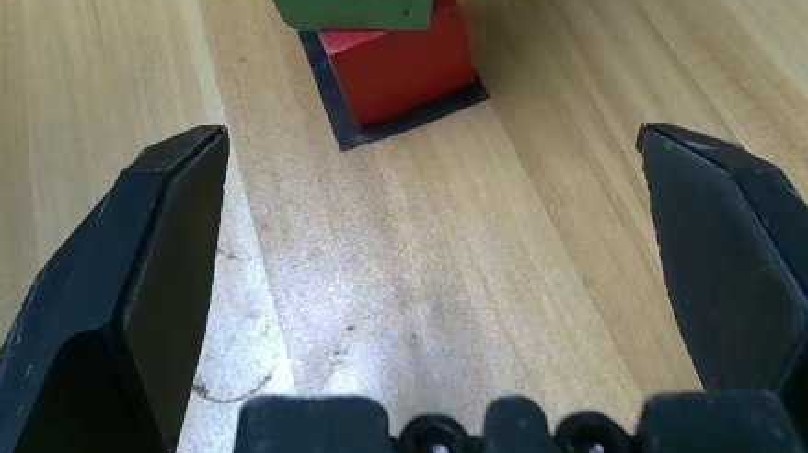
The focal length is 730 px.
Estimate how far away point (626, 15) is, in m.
0.23
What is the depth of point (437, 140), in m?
0.22
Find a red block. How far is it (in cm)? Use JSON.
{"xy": [391, 72], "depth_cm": 21.1}
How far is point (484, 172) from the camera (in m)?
0.21
